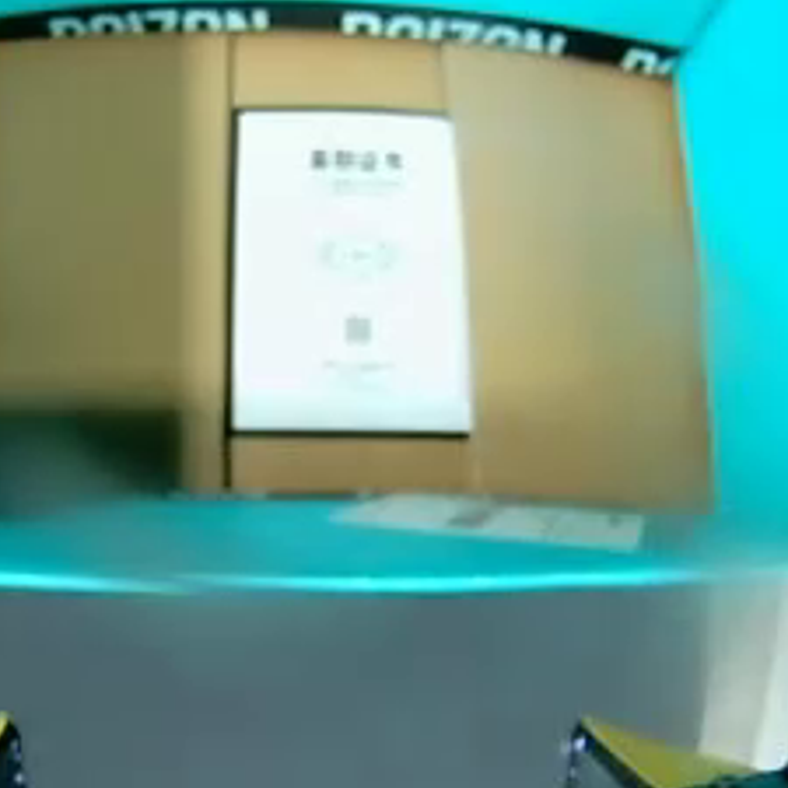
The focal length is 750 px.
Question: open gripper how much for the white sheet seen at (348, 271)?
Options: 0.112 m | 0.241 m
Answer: 0.112 m

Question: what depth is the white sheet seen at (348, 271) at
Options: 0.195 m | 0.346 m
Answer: 0.346 m

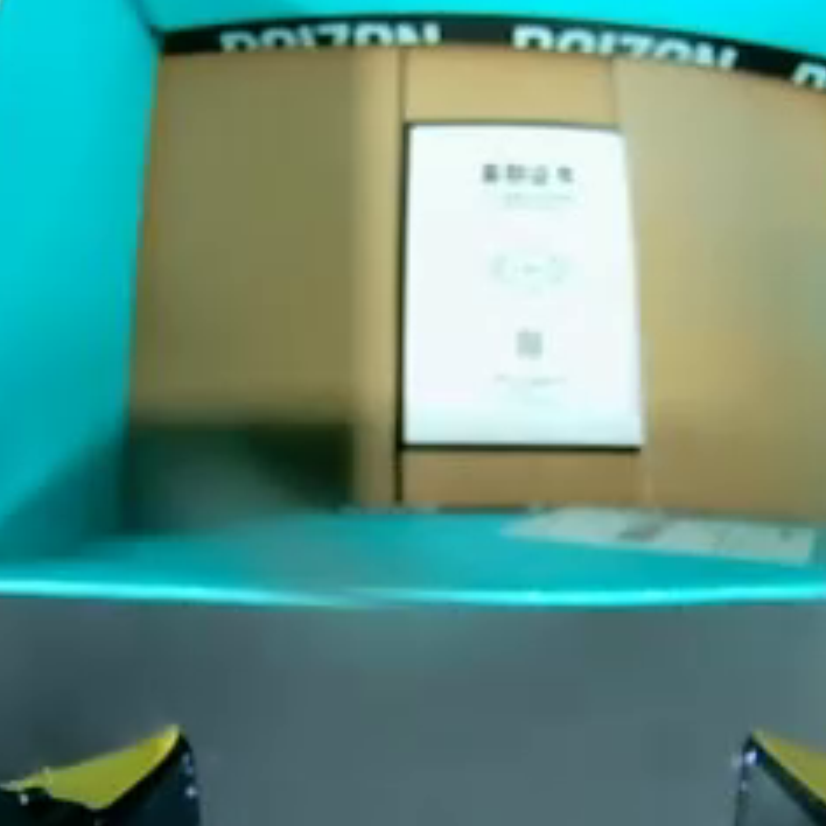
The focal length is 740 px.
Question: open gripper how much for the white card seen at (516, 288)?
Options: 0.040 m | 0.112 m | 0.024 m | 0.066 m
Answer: 0.112 m

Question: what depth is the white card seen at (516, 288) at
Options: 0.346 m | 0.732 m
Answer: 0.346 m

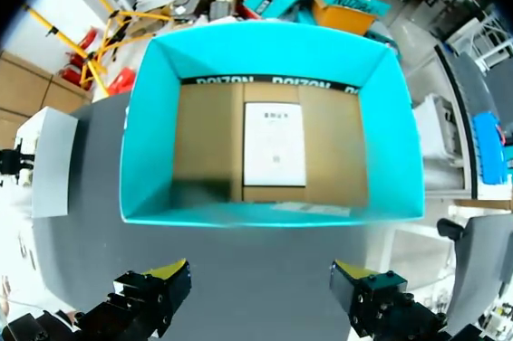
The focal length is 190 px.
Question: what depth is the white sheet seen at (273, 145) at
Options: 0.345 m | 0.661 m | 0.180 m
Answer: 0.345 m

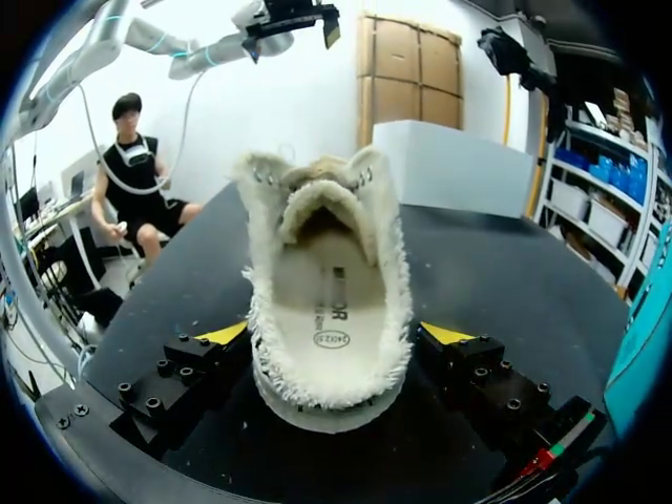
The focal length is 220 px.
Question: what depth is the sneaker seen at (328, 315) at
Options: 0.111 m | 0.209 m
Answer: 0.111 m

